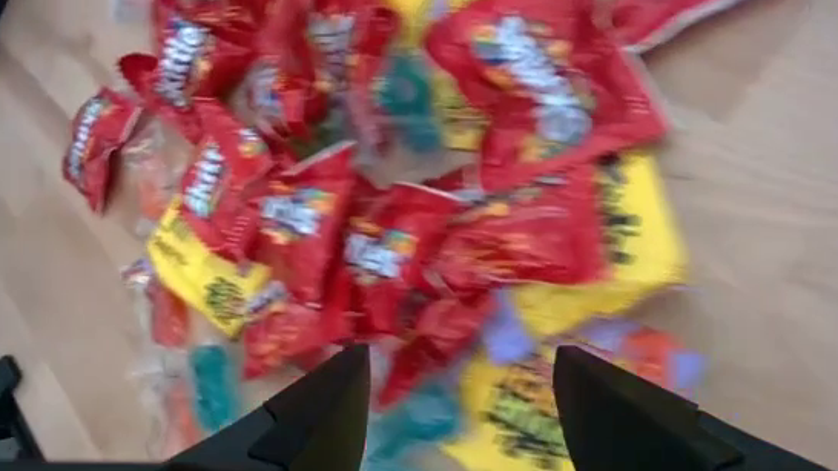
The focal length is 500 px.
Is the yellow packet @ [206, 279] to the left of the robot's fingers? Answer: Yes
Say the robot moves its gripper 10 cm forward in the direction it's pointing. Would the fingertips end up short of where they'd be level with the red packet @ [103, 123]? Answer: Yes
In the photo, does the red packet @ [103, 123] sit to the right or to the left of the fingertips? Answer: Left
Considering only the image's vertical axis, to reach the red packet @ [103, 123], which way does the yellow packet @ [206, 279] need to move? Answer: Up
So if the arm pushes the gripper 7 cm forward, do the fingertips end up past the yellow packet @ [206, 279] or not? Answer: No
